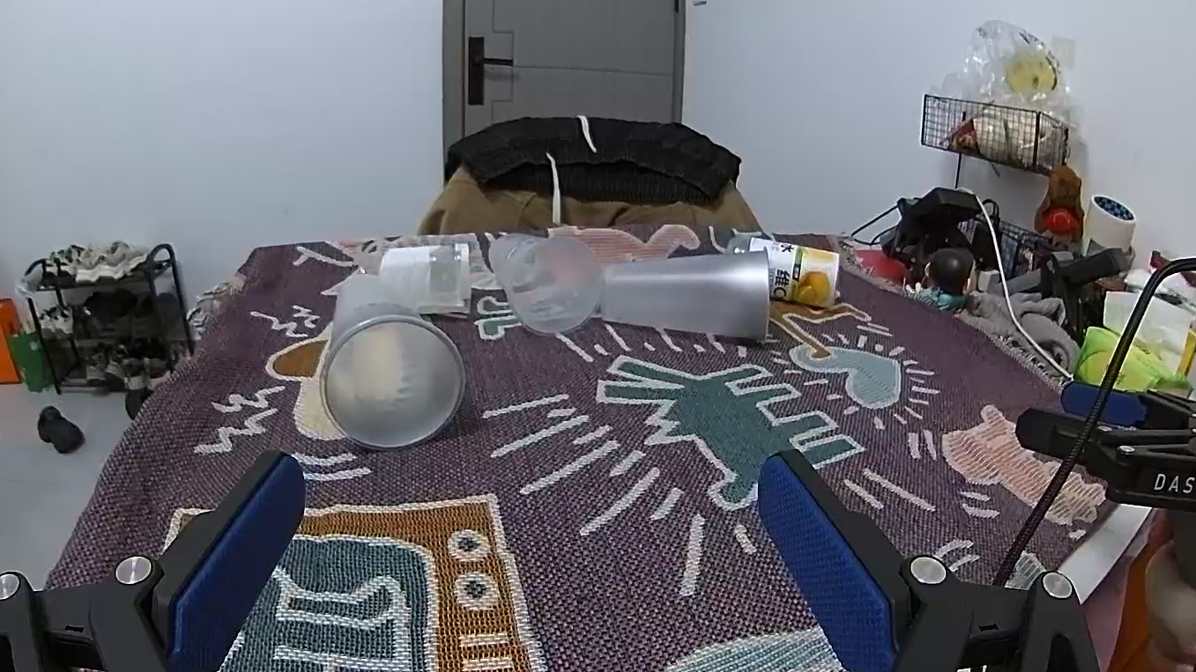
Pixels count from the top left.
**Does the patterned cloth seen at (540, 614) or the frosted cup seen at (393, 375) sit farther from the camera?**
frosted cup

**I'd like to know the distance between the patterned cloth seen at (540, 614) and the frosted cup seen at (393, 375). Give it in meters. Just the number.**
0.162

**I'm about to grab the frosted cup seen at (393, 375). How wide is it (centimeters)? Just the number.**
8.4

